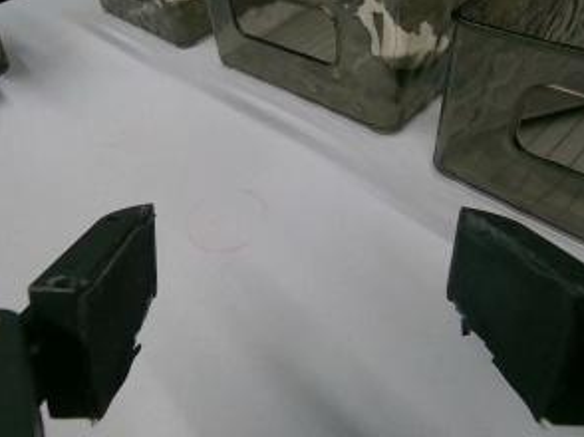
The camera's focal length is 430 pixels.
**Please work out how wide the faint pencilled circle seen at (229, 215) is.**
3.7 centimeters

